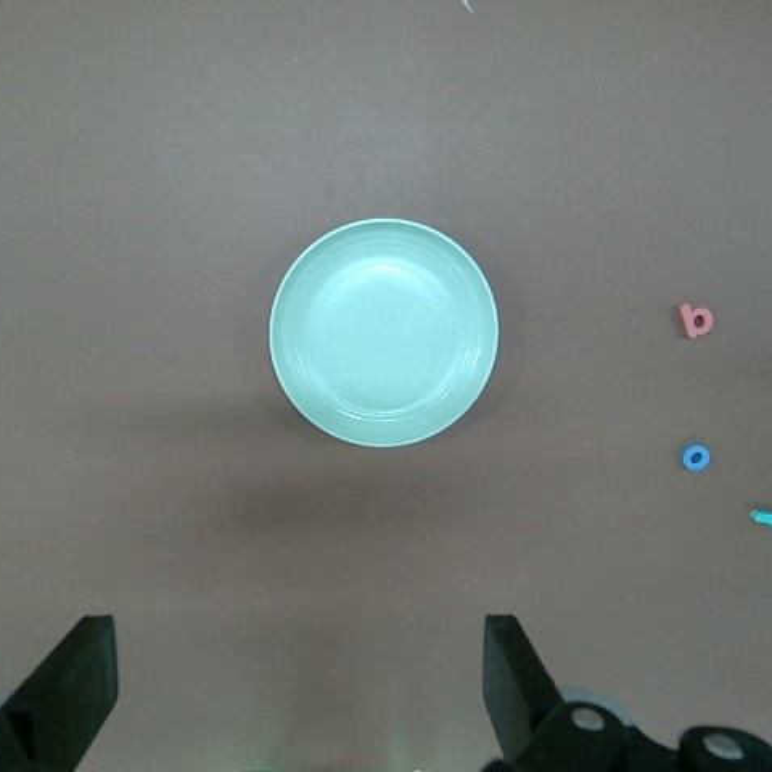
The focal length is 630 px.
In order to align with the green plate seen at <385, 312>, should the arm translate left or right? Right!
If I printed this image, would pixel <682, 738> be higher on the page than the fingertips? No.
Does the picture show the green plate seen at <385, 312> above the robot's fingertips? Yes.
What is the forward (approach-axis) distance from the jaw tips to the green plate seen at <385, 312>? 400 mm along the approach axis.
